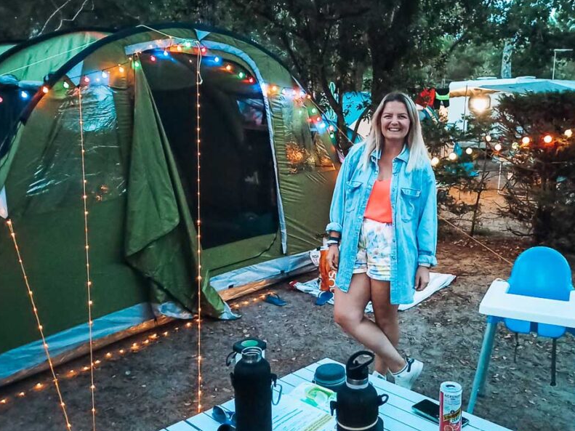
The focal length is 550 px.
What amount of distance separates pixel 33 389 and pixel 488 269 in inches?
157

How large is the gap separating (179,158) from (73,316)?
1332 millimetres

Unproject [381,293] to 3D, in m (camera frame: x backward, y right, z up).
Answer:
(-2.57, 0.44, -0.37)

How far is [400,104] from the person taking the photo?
2.55 meters

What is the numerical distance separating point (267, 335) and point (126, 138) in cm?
166

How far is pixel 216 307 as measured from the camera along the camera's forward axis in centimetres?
410

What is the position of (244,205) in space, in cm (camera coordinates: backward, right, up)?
(-459, -35, 8)

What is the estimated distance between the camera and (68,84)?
3.42m

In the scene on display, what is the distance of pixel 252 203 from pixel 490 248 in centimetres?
281

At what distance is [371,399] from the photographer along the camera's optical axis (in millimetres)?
1547

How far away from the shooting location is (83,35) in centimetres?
387

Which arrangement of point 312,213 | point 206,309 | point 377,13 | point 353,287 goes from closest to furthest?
point 353,287, point 206,309, point 312,213, point 377,13

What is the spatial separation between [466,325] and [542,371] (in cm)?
79

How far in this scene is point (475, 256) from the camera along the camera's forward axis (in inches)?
223

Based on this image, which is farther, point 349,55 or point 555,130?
point 349,55

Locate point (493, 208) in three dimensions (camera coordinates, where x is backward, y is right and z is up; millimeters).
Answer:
(-7714, 2921, 93)

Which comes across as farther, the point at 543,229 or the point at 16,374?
the point at 543,229

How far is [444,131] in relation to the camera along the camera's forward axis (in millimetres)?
6002

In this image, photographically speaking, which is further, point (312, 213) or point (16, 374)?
point (312, 213)

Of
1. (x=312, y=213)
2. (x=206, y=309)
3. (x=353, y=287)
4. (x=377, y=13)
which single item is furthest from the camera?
(x=377, y=13)

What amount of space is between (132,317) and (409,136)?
7.73ft

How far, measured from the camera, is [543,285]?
2760mm

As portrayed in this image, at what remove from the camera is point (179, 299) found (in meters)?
4.01
